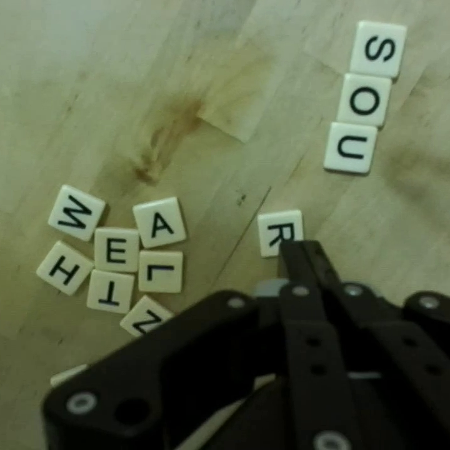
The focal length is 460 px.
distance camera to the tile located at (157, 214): 19 cm
